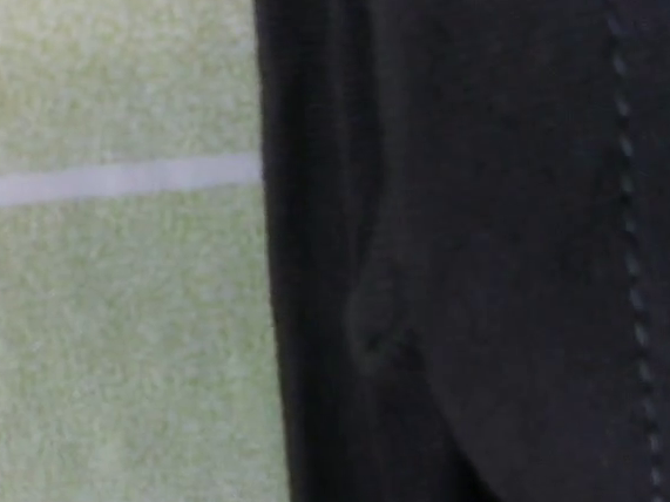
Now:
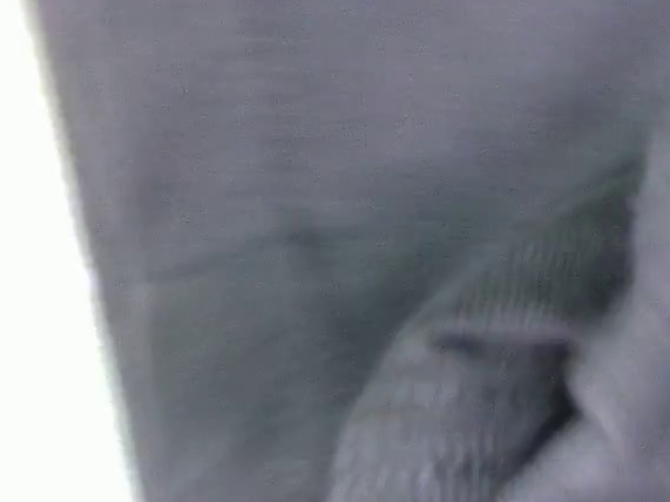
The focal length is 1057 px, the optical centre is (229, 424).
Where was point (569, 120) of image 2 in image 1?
out of view
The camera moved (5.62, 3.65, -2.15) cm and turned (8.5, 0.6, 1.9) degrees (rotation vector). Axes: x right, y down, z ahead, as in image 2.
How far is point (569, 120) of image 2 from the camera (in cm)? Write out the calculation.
In image 1: out of view, so can't triangulate
Estimated depth ≈ 12.3 cm
